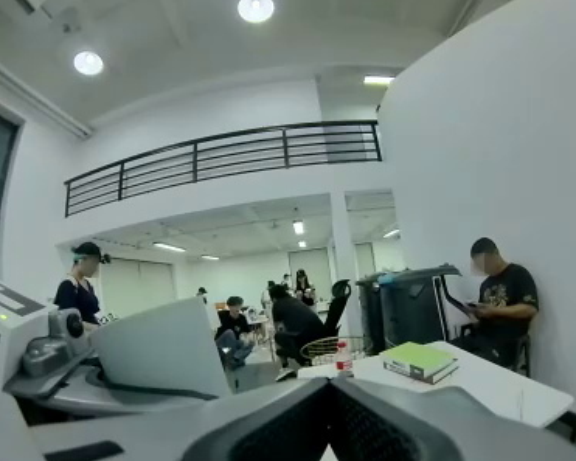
What's the z-distance of the surface at 227,202 from the camera in feet? Tell me briefly.
In camera coordinates, the surface at 227,202 has a depth of 12.0 ft.
how far away is the surface at 227,128 from the camera in this shot
(Unit: feet) Tell me briefly.
The surface at 227,128 lies at roughly 13.8 ft from the camera.
So how far away from us is the surface at 463,157 in this picture in feet? Tell me briefly.
From where the picture was taken, the surface at 463,157 is about 5.4 ft away.
